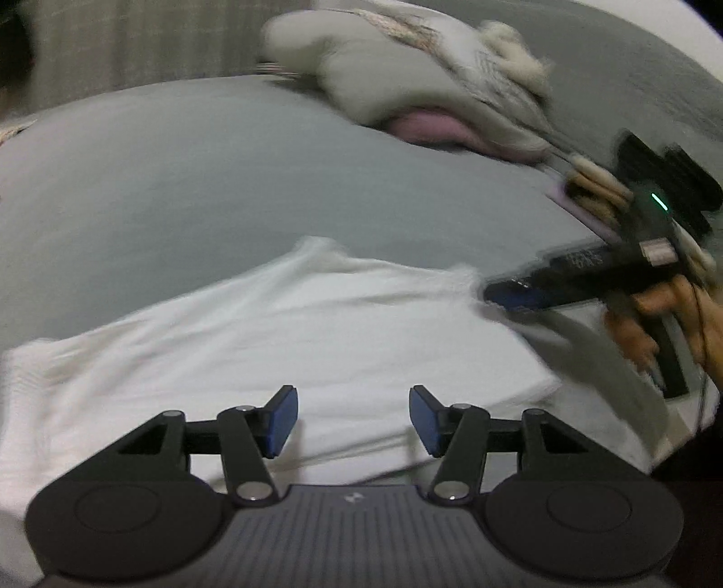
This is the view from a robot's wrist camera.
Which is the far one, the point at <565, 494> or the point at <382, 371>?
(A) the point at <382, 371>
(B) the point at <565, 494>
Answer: (A)
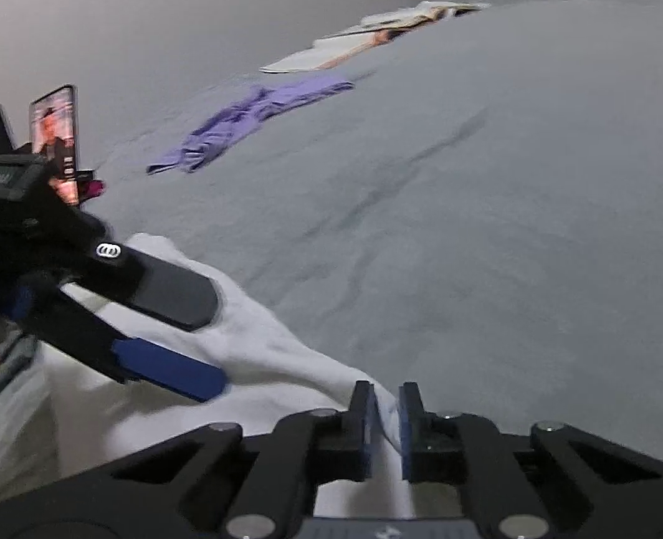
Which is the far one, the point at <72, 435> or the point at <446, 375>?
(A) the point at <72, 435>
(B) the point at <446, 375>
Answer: (A)
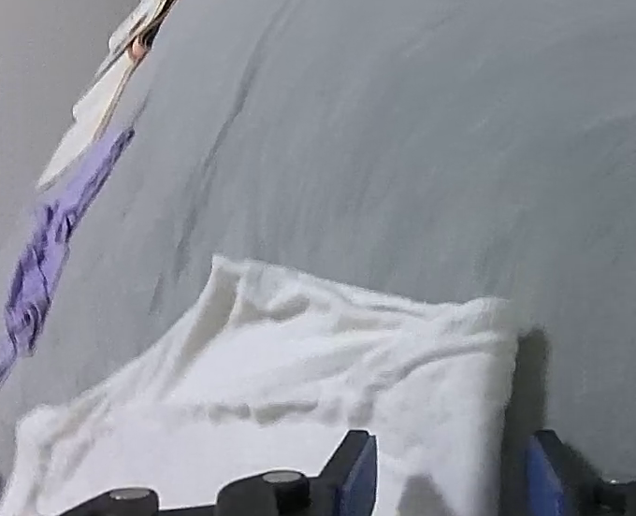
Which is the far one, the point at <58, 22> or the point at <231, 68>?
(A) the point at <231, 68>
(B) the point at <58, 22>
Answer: (B)
